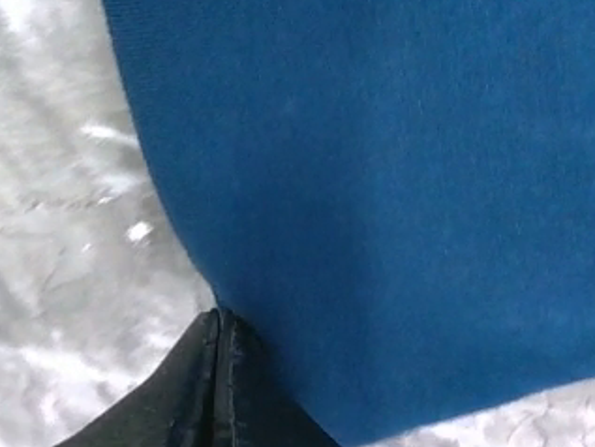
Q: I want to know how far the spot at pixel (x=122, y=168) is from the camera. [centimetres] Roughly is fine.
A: 14
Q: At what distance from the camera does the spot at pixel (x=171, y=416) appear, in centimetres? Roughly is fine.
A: 9
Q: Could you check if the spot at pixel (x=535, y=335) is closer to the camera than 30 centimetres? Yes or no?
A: Yes.
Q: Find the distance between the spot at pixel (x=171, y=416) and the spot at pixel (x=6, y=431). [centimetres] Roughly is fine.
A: 9
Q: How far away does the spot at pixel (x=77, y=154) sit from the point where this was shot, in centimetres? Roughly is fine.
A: 14
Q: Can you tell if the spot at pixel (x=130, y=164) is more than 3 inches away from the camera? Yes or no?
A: Yes.
